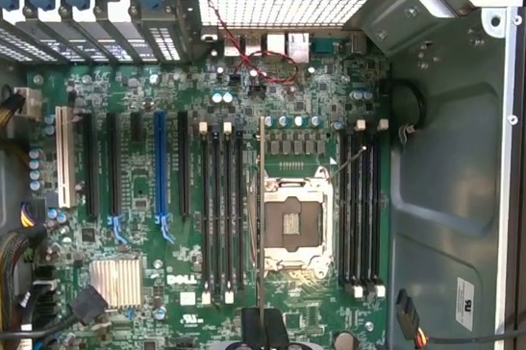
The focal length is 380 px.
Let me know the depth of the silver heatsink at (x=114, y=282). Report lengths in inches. 13.3
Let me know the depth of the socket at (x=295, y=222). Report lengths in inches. 13.6
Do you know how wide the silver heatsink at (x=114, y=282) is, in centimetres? 4.4
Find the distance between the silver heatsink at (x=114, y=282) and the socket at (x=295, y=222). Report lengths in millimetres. 171
